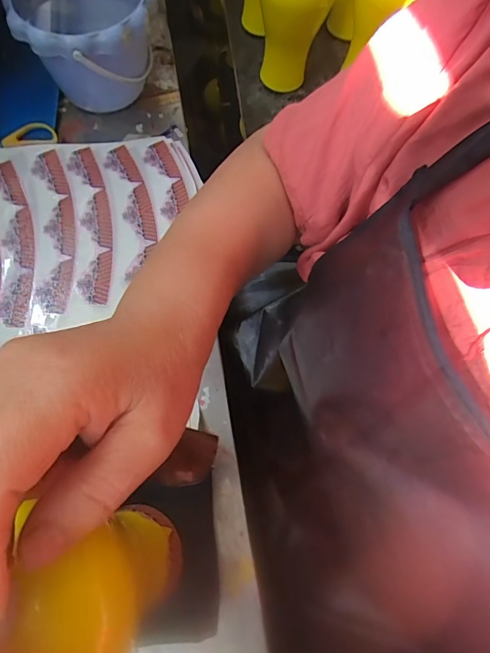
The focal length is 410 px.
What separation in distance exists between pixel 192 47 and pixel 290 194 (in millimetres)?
707

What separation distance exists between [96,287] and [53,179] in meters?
0.157

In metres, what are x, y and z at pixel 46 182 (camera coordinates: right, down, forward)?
(-0.233, -0.169, 0.477)

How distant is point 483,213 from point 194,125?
1.070 metres

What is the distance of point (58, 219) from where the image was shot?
18.25 inches

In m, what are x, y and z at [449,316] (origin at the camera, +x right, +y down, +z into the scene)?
(0.106, -0.005, 0.220)

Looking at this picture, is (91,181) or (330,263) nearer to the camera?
(330,263)

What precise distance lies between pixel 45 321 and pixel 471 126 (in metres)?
0.387

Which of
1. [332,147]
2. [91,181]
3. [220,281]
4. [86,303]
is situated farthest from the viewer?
[91,181]

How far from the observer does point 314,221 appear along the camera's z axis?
0.994 ft

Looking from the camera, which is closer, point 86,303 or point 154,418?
point 154,418

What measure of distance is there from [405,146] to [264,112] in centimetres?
49.0

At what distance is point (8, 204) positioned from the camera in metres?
0.465

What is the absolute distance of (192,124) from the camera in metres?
1.104

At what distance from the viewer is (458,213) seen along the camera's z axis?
0.203m

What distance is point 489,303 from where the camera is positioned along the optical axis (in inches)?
7.98

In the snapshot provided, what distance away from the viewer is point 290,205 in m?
0.316

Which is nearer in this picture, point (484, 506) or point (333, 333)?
point (484, 506)

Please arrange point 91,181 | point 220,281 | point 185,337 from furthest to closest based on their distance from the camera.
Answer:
point 91,181
point 220,281
point 185,337

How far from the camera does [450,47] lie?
0.193 m

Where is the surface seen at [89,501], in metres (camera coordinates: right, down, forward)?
(-0.055, 0.062, 0.146)

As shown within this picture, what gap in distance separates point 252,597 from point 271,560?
0.070m

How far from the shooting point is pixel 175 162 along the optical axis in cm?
49.7
